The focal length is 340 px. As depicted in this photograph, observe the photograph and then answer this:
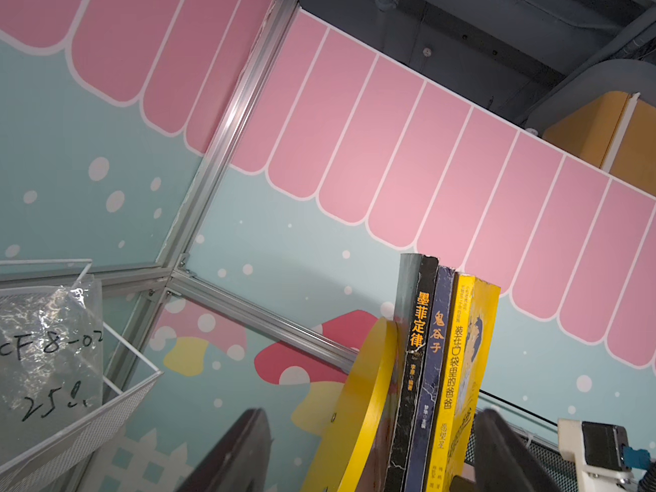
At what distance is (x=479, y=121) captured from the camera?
0.63m

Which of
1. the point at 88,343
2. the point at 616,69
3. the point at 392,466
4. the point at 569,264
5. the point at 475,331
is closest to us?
the point at 392,466

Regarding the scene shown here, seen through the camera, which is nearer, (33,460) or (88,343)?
(33,460)

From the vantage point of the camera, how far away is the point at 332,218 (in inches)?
25.66

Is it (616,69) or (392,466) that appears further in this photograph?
(616,69)

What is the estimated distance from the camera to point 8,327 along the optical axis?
32.4cm

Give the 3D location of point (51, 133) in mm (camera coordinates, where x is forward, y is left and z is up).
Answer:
(360, 264, 102)

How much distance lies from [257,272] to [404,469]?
46.5 centimetres

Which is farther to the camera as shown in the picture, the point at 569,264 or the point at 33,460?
the point at 569,264

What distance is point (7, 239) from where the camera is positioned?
1.195 feet

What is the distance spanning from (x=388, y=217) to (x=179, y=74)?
15.55 inches

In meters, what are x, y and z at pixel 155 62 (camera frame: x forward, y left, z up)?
(0.440, 0.209, 0.212)

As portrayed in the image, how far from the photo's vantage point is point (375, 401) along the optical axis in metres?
0.27

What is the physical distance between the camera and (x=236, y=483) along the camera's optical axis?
0.254 feet

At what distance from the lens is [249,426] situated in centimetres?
8.7

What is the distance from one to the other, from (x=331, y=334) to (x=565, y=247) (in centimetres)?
49.1

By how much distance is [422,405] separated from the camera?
24.8 cm

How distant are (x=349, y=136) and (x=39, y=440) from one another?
558 mm

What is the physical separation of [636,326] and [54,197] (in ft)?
3.11

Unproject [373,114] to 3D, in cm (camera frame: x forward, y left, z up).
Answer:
(64.5, -9.2, 23.9)

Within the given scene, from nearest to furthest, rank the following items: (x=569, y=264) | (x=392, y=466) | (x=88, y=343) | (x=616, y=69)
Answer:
(x=392, y=466)
(x=88, y=343)
(x=569, y=264)
(x=616, y=69)

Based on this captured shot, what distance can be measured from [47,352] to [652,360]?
0.94m

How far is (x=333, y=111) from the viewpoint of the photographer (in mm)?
649
